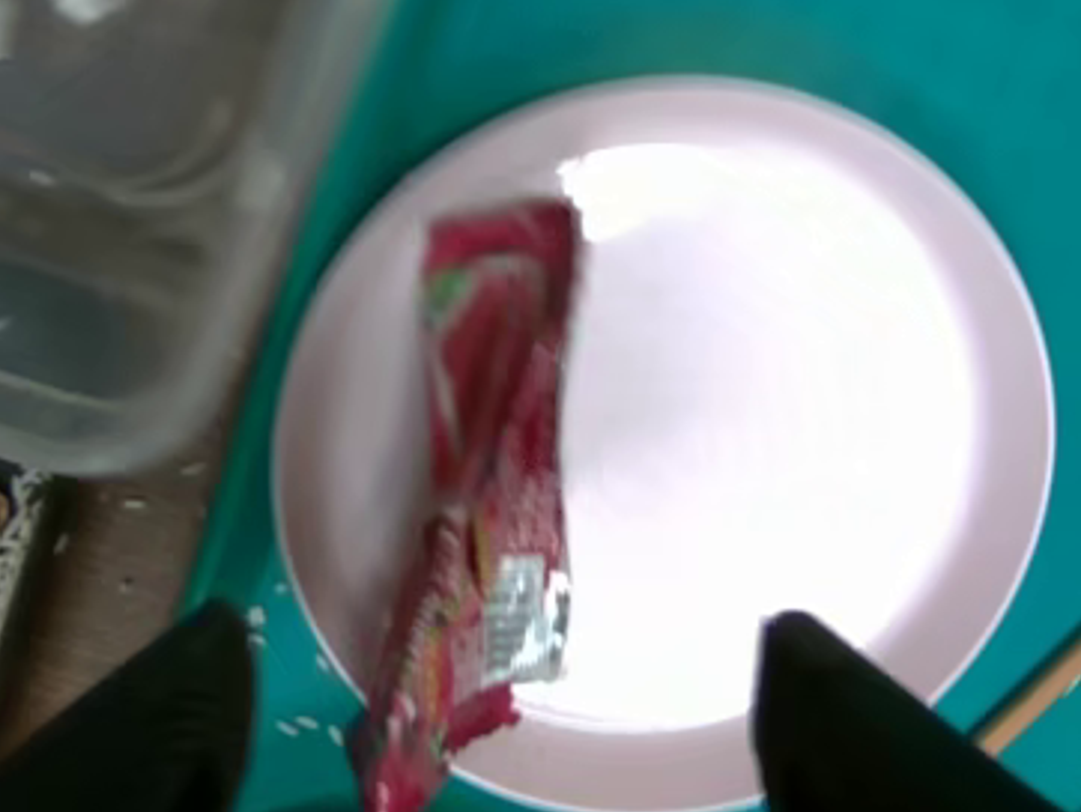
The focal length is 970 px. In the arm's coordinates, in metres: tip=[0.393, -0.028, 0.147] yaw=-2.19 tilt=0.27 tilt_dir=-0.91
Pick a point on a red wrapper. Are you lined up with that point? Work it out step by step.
Red wrapper: at (479, 622)
Going straight down, the gripper lands at: (461, 333)
Error right in the picture ≈ 0.004 m
Error up in the picture ≈ -0.069 m
Picture right, in the arm's axes = (cos(yaw), sin(yaw)) = (cos(-2.19), sin(-2.19)) = (-0.580, -0.814)
Picture up, in the arm's axes = (-sin(yaw), cos(yaw)) = (0.814, -0.580)
Move = error right × picture right + error up × picture up = 0.004 × (-0.580, -0.814) + (-0.069) × (0.814, -0.580) = (-0.058, 0.037) m
Goal = tip + move = (0.393, -0.028) + (-0.058, 0.037) = (0.335, 0.009) m
Length of the move = √((-0.058)² + 0.037²) = 0.069 m
Lined up (within 0.02 m)? 0.069 ≥ 0.02, so no
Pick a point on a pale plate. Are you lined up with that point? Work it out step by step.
Pale plate: at (810, 395)
Going straight down, the gripper lands at: (461, 333)
Error right in the picture ≈ 0.089 m
Error up in the picture ≈ -0.019 m
Picture right, in the arm's axes = (cos(yaw), sin(yaw)) = (cos(-2.19), sin(-2.19)) = (-0.580, -0.814)
Picture up, in the arm's axes = (-sin(yaw), cos(yaw)) = (0.814, -0.580)
Move = error right × picture right + error up × picture up = 0.089 × (-0.580, -0.814) + (-0.019) × (0.814, -0.580) = (-0.067, -0.061) m
Goal = tip + move = (0.393, -0.028) + (-0.067, -0.061) = (0.326, -0.089) m
Length of the move = √((-0.067)² + (-0.061)²) = 0.091 m
Lined up (within 0.02 m)? 0.091 ≥ 0.02, so no
